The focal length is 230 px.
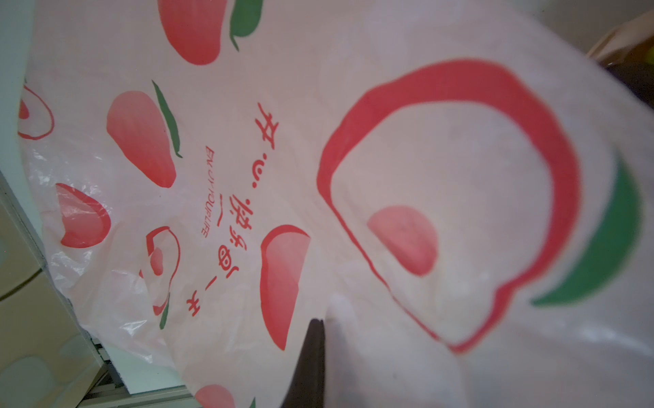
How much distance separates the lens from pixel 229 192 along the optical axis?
0.494 ft

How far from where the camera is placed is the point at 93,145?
6.90 inches

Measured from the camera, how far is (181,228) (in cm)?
18.0

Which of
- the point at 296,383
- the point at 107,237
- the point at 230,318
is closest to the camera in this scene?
the point at 296,383

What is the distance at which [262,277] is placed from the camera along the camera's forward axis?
15.0 cm

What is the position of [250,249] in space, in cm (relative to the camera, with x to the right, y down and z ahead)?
(-5.1, 2.9, 15.3)

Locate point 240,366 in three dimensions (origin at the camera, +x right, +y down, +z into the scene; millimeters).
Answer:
(-62, 109, 162)

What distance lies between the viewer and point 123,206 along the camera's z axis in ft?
0.630

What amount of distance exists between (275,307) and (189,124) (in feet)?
0.408

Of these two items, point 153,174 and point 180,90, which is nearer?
point 180,90

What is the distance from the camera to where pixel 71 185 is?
185 mm

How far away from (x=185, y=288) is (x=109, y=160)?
0.112 m

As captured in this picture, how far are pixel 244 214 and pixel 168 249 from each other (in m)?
0.091

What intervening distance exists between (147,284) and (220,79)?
18.6 cm

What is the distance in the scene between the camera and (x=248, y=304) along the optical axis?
0.516 feet

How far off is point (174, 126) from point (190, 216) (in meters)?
0.062

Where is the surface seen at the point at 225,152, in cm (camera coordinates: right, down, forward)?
(-6.4, -3.0, 14.3)

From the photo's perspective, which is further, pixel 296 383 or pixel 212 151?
pixel 212 151

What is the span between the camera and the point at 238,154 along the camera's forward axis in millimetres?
140

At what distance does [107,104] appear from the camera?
0.160 metres

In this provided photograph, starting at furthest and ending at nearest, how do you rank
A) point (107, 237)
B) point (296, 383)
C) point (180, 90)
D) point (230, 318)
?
point (107, 237), point (230, 318), point (180, 90), point (296, 383)

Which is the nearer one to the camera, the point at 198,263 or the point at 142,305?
the point at 198,263

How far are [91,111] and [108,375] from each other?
0.423 metres
